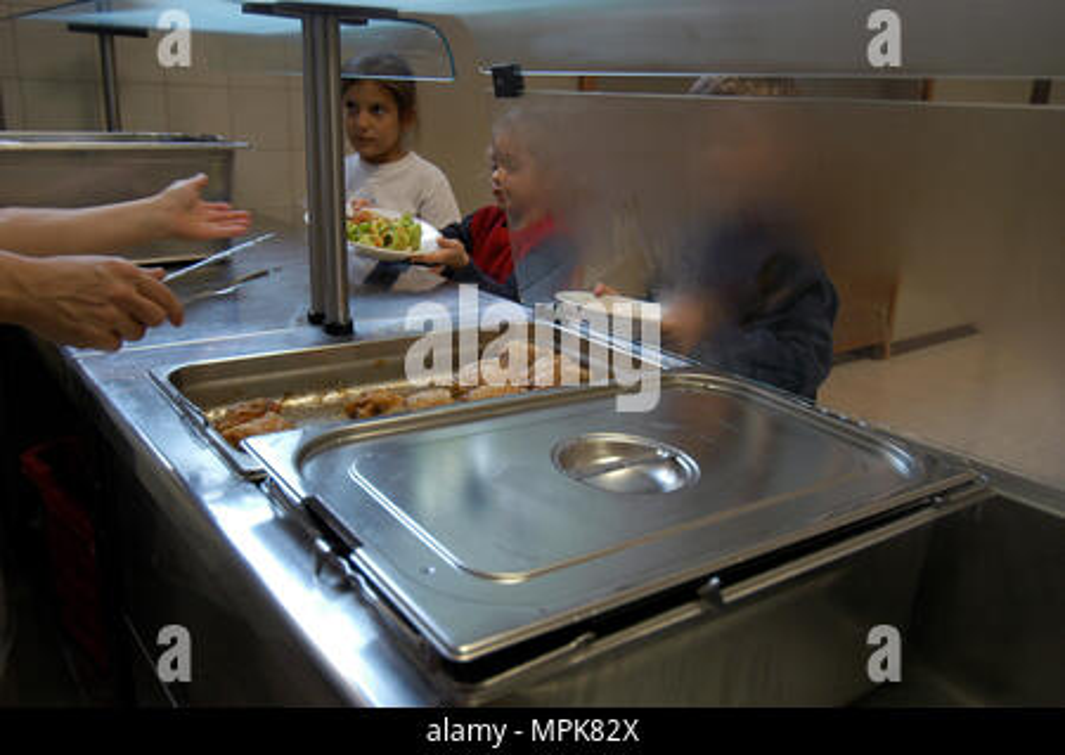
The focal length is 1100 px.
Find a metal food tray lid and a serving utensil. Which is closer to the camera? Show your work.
Metal food tray lid: at (581, 500), depth ≈ 79.0 cm
Serving utensil: at (214, 259), depth ≈ 134.8 cm
Depths: 79.0 < 134.8
Answer: metal food tray lid
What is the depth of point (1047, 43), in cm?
66.3
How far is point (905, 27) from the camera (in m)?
0.704
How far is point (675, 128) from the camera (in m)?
0.931
